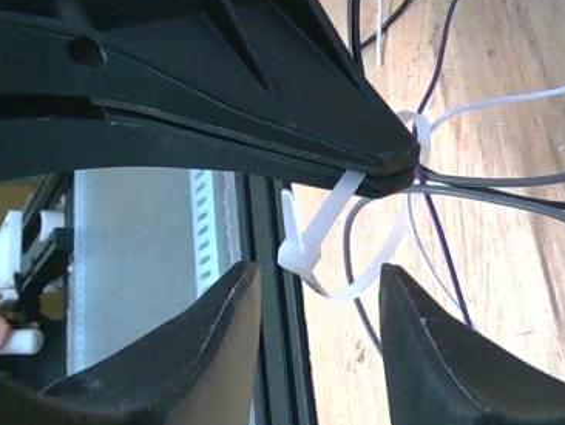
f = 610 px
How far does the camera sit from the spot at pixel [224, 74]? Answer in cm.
15.6 cm or so.
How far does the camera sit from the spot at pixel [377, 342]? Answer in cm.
28.2 cm or so.
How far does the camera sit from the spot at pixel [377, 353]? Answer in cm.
28.3 cm or so.
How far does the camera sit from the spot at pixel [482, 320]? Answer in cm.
23.0 cm or so.
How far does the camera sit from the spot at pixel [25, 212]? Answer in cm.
103.1 cm or so.
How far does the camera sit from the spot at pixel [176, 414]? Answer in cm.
7.5 cm or so.
